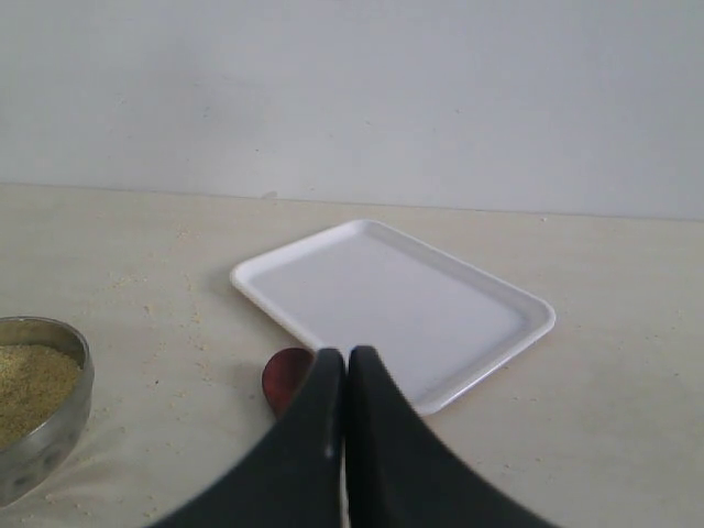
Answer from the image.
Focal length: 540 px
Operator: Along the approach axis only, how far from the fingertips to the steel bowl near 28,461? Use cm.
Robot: 13.7cm.
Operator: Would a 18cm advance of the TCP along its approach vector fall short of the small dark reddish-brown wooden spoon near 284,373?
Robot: Yes.
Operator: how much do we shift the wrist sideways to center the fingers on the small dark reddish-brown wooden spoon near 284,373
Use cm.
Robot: Left 4.4cm.
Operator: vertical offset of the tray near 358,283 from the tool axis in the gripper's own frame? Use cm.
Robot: Down 15.1cm.
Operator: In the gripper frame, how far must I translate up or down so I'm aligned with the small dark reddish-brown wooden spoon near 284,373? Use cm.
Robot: Down 15.4cm.
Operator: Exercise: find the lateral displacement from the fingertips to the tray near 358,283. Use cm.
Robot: Right 1.3cm.
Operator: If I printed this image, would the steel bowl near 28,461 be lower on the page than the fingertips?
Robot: Yes.
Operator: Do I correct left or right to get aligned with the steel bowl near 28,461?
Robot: Left.
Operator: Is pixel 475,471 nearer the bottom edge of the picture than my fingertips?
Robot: Yes.
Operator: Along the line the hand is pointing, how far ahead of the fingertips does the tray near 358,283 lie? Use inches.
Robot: 15.0in.
